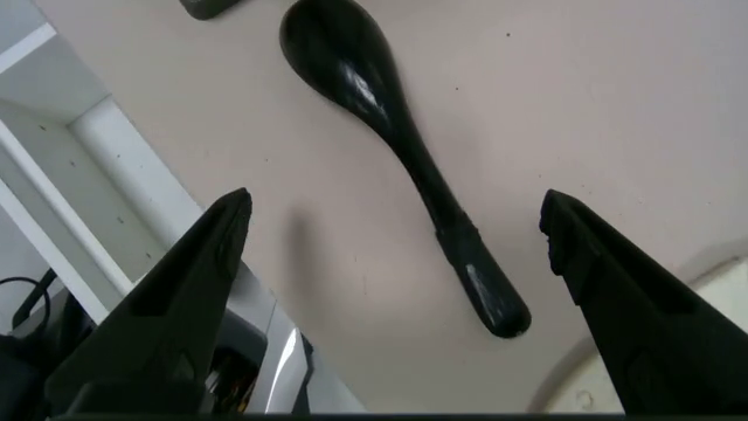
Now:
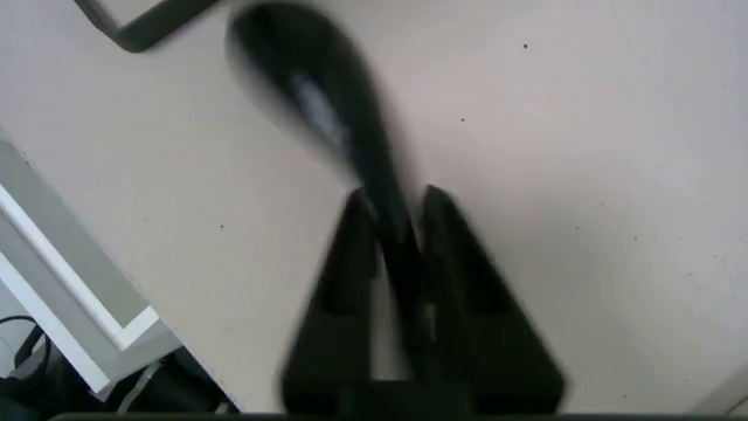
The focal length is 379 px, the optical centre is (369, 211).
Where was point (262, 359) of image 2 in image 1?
[286, 270]
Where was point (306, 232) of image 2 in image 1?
[322, 180]
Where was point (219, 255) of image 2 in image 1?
[257, 194]
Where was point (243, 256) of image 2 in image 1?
[275, 195]
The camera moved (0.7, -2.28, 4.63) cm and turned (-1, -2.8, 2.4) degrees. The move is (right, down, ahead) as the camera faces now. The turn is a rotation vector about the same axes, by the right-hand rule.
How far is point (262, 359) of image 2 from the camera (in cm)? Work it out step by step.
In image 1: (286, 270)
Lens distortion: small
Without the rotation = (286, 270) rotated by (1, 2.8, -2.4) degrees = (308, 266)
Shift in y = 266 - 359 = -93 px
Pixels from centre = 266 - 211 = 55 px
Depth = (focal length · move down - pixels from centre · move ahead) / shift = (379 · (-2.28) - 55 · 4.63) / (-93) = (-864.12 - 254.65) / (-93) = -1118.77 / (-93) = 12.0 cm
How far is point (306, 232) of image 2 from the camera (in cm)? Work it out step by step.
In image 1: (322, 180)
Lens distortion: small
Without the rotation = (322, 180) rotated by (1, 2.8, -2.4) degrees = (339, 175)
Shift in y = 175 - 232 = -57 px
Pixels from centre = 175 - 211 = -36 px
Depth = (focal length · move down - pixels from centre · move ahead) / shift = (379 · (-2.28) - (-36) · 4.63) / (-57) = (-864.12 - (-166.68)) / (-57) = -697.44 / (-57) = 12.2 cm
